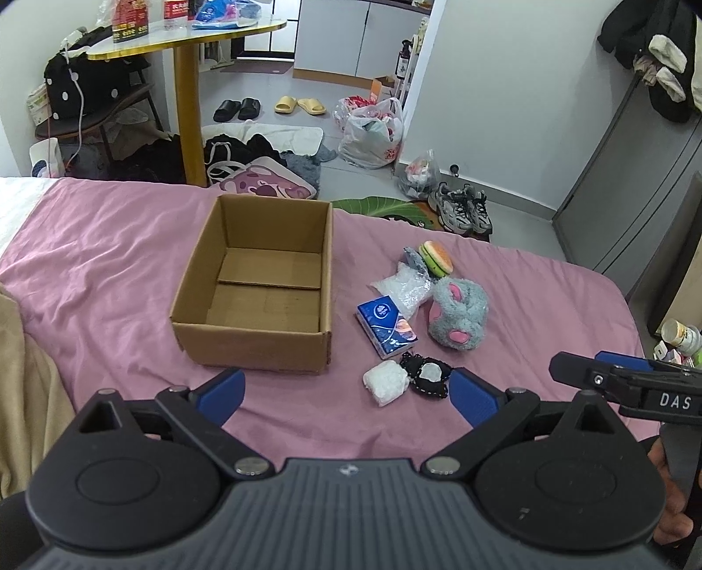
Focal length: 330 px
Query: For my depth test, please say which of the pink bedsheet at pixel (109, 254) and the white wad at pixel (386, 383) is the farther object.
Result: the pink bedsheet
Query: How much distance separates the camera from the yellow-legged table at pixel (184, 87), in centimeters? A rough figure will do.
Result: about 71 cm
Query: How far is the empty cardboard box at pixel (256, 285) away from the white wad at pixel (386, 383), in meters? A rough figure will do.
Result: about 0.21 m
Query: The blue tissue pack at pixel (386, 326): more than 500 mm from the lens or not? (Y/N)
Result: N
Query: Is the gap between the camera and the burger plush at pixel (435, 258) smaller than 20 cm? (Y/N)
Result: N
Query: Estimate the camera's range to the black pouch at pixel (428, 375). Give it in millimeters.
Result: about 356 mm
